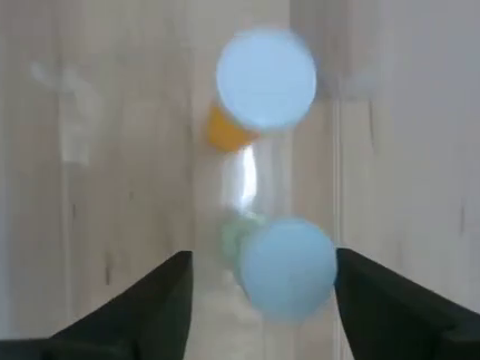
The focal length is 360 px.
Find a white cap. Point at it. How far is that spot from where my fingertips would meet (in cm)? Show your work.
Where the fingertips would meet: pixel (252, 264), depth ≈ 10.9 cm
White cap: pixel (266, 73), depth ≈ 9.1 cm
Forward = object depth − fingertip depth = 9.1 − 10.9 = -1.8 cm
Right of the fingertips ≈ 0.2 cm
Down from the fingertips ≈ -5.1 cm
Straight-line distance = √(forward² + right² + down²) = √((-1.8)² + 0.2² + (-5.1)²) = 5.4 cm
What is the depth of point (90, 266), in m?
0.152
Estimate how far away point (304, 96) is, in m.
0.091
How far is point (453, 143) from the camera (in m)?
0.169
